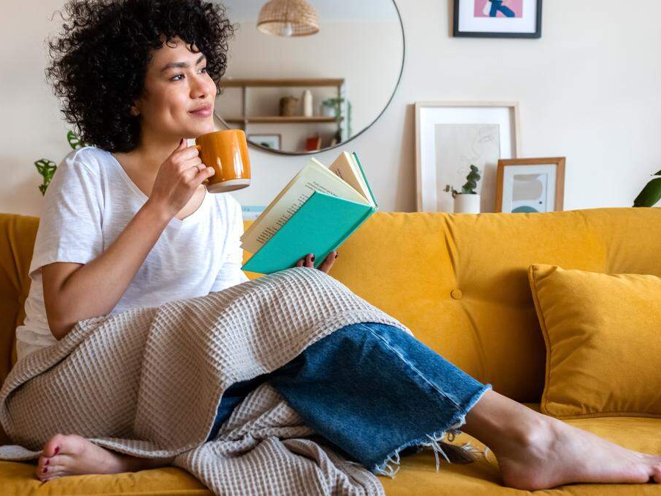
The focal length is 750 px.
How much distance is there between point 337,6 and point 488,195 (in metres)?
0.77

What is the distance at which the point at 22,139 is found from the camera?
2.36 metres

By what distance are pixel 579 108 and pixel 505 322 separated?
41.3 inches

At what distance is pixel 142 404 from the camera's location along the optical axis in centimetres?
121

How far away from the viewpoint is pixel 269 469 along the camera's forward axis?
3.50 ft

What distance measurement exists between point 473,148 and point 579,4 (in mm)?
587

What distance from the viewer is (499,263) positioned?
178 centimetres

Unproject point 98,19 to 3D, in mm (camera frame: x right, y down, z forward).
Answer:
(-496, -488, 1597)

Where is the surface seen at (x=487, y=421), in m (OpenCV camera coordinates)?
(0.23, 0.26, 1.13)

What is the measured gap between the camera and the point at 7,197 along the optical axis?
237 centimetres

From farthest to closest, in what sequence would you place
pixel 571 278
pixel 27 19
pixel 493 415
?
pixel 27 19 > pixel 571 278 > pixel 493 415

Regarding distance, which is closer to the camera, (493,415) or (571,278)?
(493,415)

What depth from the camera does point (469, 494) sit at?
1.10 meters

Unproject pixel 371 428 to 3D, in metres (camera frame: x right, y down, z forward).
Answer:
(0.06, 0.27, 1.14)

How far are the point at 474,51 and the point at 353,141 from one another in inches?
19.1

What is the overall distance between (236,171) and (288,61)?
1.13 metres

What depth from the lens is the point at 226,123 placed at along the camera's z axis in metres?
2.35

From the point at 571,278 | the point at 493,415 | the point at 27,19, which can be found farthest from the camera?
the point at 27,19

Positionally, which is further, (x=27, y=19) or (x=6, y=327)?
(x=27, y=19)

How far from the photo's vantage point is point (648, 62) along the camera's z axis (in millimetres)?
2483

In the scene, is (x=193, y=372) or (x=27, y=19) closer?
(x=193, y=372)

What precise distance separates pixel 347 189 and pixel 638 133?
148cm

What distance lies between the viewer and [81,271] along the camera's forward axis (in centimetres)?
130
